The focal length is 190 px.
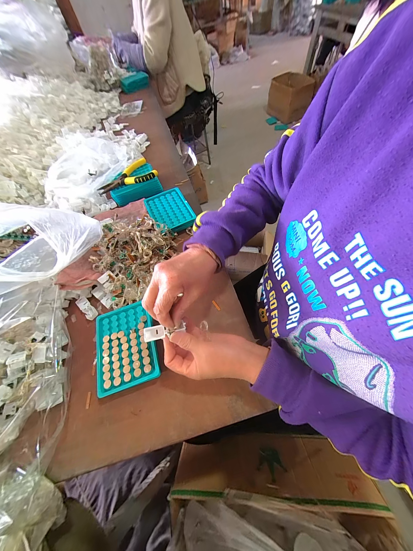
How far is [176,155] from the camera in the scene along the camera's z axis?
64.7cm

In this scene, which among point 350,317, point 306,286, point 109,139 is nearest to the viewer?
point 350,317

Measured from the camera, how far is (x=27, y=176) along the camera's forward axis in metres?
0.57

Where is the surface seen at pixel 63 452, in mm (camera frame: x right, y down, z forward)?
(-201, 250, 264)

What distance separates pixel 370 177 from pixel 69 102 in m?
1.16

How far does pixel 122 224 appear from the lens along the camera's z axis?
406mm

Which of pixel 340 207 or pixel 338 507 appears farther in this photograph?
pixel 338 507

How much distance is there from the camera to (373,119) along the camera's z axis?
6.03 inches

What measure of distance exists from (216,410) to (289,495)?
12.08 inches

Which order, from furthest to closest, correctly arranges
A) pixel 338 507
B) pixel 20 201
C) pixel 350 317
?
1. pixel 20 201
2. pixel 338 507
3. pixel 350 317

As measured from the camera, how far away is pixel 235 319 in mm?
321

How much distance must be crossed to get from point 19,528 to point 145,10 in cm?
202.9

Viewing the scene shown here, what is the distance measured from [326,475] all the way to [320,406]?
0.36 m

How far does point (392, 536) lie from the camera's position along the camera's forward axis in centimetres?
33.3

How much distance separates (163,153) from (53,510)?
0.83 metres

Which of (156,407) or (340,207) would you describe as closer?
(340,207)

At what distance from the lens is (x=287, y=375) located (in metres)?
0.23

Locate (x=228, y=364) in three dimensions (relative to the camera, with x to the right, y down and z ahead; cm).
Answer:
(2.8, 11.2, 23.4)

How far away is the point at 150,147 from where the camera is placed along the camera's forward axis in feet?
2.20

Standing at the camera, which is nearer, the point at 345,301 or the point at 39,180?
the point at 345,301

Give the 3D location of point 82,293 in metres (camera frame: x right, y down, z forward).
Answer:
(-0.252, 0.037, 0.379)

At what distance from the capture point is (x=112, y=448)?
0.845 feet

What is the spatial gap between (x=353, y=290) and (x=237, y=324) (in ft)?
0.58
